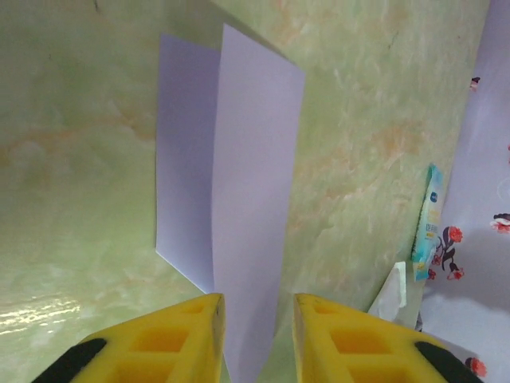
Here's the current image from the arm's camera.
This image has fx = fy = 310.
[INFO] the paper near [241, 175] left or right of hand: left
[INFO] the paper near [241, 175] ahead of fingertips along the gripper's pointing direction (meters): 0.093
